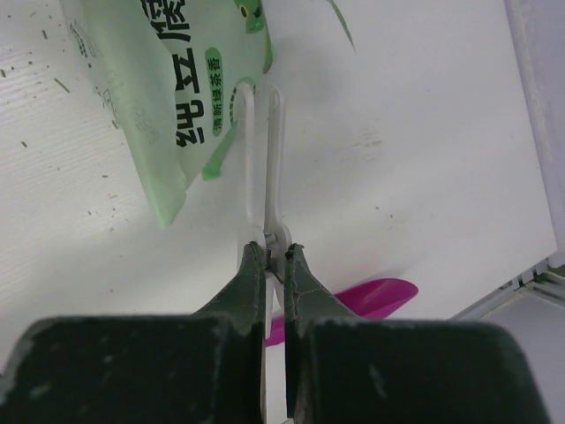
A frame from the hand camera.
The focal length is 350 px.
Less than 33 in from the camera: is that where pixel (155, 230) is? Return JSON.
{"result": true}

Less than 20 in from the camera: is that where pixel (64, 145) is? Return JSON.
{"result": true}

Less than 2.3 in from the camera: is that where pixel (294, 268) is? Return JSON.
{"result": false}

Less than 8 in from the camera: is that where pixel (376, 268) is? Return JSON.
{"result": false}

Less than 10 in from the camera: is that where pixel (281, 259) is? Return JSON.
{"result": true}

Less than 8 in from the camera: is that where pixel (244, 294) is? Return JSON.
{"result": true}

